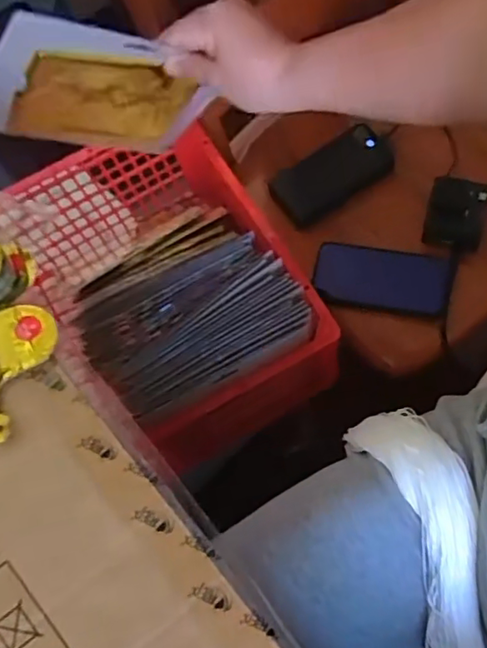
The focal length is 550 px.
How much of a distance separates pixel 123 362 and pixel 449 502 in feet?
1.17

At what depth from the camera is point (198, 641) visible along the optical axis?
0.26m

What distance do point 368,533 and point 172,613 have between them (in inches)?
6.09

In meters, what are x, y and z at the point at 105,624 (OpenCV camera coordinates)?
(-0.069, 0.155, 0.271)

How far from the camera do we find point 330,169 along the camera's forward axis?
30.76 inches

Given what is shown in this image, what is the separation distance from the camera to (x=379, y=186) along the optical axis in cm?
77.3

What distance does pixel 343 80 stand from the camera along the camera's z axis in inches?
18.38

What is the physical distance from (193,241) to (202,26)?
0.757ft

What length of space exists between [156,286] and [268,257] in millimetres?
119

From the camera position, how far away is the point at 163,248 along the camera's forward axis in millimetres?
711

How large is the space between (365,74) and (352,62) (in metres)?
0.01

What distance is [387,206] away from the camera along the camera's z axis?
76.7 centimetres

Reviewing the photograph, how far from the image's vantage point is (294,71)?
490 millimetres

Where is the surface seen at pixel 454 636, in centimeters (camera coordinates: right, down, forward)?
(15.2, 22.8, 33.9)

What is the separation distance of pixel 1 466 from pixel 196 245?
419 millimetres

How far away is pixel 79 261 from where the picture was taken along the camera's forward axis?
0.86 meters

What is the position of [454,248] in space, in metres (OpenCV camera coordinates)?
(0.273, -0.087, 0.699)

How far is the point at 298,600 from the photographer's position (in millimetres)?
346
